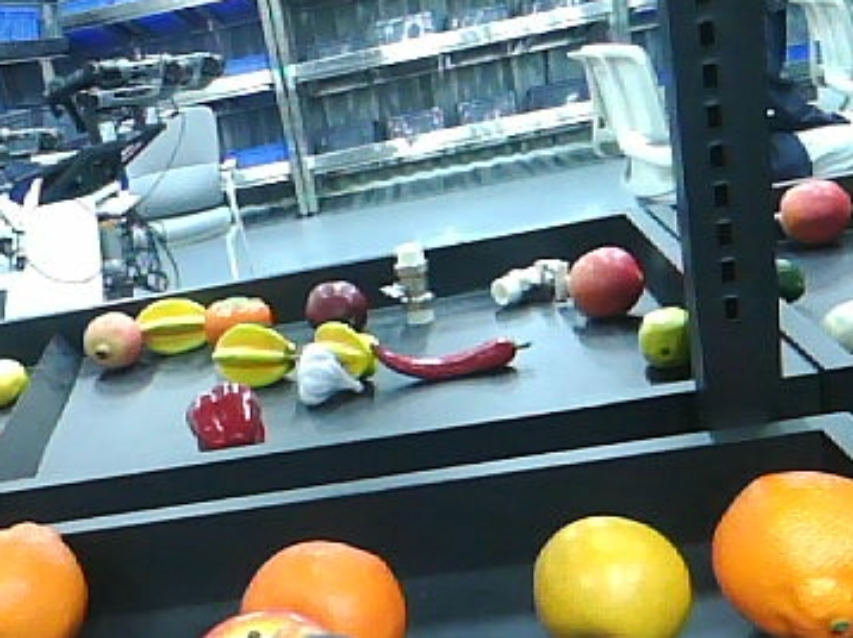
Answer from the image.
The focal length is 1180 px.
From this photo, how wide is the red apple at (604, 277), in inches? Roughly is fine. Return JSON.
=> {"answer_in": 3}
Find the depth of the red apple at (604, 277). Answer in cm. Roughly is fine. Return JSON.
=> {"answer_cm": 130}
